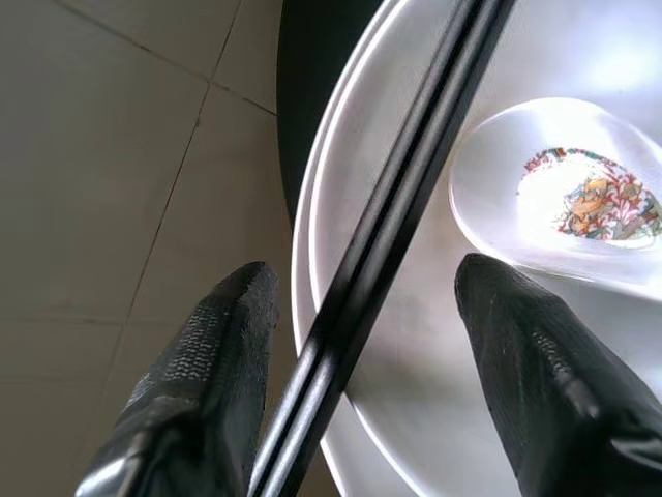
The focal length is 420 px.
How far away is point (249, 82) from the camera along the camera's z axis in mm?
325

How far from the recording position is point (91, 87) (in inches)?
10.36

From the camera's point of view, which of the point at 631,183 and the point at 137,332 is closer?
the point at 631,183

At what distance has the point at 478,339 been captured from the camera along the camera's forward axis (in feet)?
0.297

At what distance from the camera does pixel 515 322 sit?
0.072 m

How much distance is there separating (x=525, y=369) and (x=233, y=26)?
1.018 ft

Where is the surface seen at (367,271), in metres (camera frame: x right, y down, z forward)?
(0.009, 0.007, 0.103)

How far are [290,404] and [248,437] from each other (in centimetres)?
3.6

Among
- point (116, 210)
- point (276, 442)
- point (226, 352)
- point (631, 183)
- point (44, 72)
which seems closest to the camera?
point (226, 352)

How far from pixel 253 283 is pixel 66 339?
0.302 m

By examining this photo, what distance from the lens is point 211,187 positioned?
0.343 meters

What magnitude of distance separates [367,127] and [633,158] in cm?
11.6

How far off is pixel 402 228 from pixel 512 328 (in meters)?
0.039

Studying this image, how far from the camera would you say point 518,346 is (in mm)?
71

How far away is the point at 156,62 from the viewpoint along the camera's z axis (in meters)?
0.281

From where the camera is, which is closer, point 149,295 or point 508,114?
point 508,114

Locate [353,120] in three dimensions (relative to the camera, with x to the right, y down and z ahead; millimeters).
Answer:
(9, -48, 162)

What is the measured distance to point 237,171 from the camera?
35.0 cm

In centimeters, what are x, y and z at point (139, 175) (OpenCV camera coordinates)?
(-14.0, -5.0, 30.4)

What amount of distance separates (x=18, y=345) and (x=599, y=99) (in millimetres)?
385

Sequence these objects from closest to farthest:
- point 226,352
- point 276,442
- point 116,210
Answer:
point 226,352 < point 276,442 < point 116,210

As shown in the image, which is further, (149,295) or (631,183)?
(149,295)

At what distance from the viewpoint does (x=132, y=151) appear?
0.295 meters
